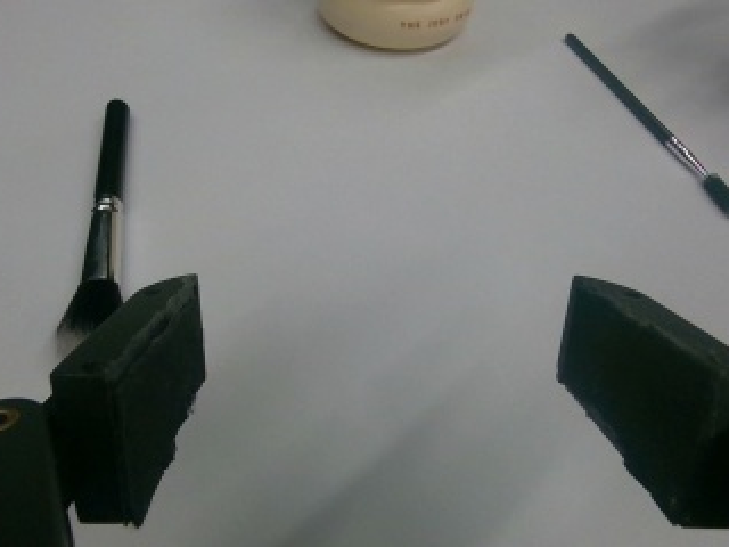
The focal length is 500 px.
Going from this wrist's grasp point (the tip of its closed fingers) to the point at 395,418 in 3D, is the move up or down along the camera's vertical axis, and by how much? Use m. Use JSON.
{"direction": "down", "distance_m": 0.043}

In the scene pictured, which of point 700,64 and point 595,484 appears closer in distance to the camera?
point 595,484

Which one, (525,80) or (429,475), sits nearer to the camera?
(429,475)

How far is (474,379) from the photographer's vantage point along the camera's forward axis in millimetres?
185

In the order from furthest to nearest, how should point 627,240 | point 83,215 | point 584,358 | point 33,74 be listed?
1. point 33,74
2. point 627,240
3. point 83,215
4. point 584,358

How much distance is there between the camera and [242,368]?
0.581ft

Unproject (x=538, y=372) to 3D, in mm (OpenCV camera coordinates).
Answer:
(65, 37, 189)

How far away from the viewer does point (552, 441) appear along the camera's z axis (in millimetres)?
174

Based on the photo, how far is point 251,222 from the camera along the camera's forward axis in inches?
8.64

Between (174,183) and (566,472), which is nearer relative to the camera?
(566,472)

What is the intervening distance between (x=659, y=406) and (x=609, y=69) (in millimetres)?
306

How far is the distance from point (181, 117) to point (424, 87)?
0.140 m

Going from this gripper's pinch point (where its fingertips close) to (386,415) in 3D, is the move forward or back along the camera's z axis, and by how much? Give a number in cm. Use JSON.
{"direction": "forward", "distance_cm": 5.9}

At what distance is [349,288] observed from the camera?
203mm

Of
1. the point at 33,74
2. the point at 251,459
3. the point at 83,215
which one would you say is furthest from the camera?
the point at 33,74

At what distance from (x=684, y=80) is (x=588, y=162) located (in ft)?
0.399

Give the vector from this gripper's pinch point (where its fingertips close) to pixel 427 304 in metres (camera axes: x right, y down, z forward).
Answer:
(0.021, 0.005, 0.089)

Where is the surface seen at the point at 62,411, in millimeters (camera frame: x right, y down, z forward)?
(-40, 18, 63)

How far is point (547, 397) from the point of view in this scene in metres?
0.184

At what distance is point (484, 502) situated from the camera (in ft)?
0.522

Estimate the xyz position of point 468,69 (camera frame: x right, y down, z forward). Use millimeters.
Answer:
(64, -126, 309)

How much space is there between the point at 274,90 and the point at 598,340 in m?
0.242

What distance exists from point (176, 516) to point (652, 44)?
399 mm

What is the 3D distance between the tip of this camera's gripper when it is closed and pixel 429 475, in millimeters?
78

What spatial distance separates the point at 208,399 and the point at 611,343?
0.430 ft

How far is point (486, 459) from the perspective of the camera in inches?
6.59

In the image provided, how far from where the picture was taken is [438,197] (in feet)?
0.788
